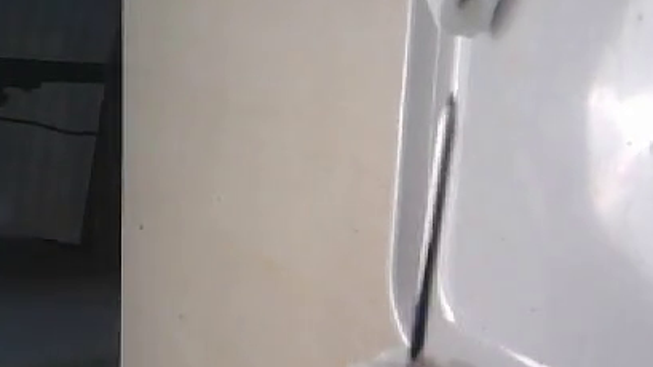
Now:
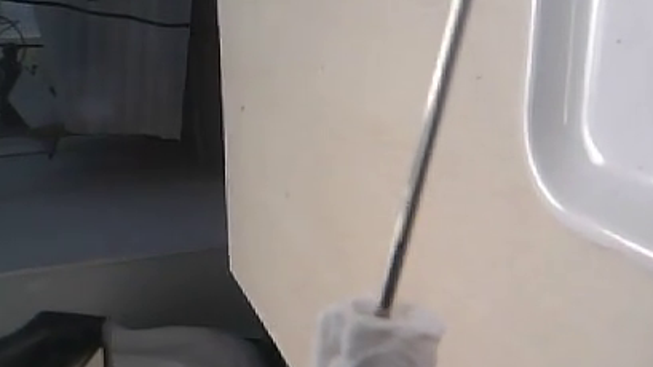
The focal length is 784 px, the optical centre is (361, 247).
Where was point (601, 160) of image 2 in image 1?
[452, 317]
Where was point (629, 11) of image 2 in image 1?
[473, 194]
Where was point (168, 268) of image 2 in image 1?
out of view
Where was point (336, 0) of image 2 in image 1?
[232, 141]
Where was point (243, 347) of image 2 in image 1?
out of view
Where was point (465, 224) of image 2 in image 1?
[341, 363]
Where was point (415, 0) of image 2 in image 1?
[302, 153]
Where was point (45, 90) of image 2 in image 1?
out of view
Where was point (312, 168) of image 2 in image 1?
[204, 294]
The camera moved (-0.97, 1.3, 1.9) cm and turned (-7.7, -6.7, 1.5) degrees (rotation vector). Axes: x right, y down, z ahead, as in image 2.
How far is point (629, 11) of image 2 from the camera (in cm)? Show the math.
Same point in image 1: (473, 194)
Lens distortion: small
With the camera's turn undone = (473, 194) rotated by (7.7, 6.7, -1.5) degrees = (569, 79)
Shift in y = 79 - 11 = 68 px
Pixels from centre = 79 - 247 = -168 px
Depth = (focal length * move down - pixels from centre * move ahead) / shift = (784 * 1.3 - (-168) * 1.9) / 68 = (1019.2 - (-319.2)) / 68 = 1338.4 / 68 = 19.7 cm
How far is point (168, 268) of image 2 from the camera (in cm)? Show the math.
Same point in image 1: out of view, so can't triangulate
Depth ~ 147.3 cm
